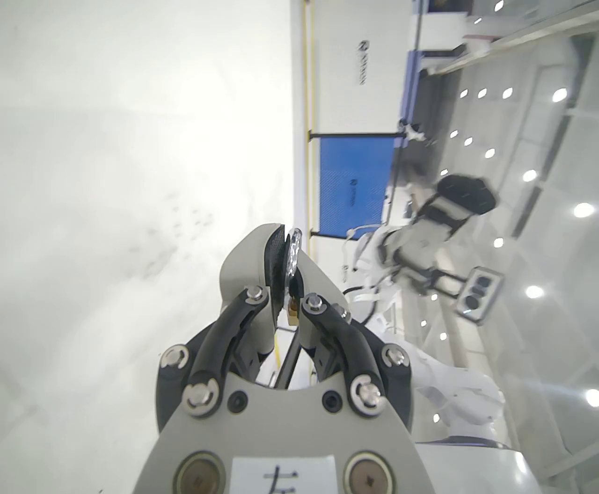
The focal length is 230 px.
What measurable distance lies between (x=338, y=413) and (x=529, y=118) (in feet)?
21.638

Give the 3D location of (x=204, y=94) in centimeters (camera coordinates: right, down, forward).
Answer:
(-9.3, -16.2, 23.2)

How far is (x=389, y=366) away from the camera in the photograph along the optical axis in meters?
0.070

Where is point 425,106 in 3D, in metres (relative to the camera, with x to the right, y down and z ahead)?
(3.610, -3.789, 5.817)

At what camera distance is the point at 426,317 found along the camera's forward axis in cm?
542.8

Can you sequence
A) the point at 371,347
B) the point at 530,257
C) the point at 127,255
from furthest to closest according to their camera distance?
the point at 530,257 → the point at 127,255 → the point at 371,347

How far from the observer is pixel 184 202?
231 millimetres

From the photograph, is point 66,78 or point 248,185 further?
point 248,185

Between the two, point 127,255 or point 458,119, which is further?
point 458,119

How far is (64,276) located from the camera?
0.140 metres

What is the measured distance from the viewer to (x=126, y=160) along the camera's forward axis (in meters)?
0.167

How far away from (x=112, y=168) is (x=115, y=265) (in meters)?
0.074

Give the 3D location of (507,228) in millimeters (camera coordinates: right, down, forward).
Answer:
(4537, -392, 4464)

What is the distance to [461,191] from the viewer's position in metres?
0.228

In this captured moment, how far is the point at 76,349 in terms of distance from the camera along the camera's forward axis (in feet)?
0.503

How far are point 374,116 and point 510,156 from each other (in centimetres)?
425.2

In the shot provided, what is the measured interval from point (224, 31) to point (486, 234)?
6.650 metres

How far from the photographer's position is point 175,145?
0.208m

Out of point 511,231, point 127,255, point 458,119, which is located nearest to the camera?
point 127,255

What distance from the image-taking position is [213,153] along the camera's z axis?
263 mm

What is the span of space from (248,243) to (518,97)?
6.917m

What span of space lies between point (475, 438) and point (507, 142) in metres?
6.471

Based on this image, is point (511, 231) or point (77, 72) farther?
point (511, 231)
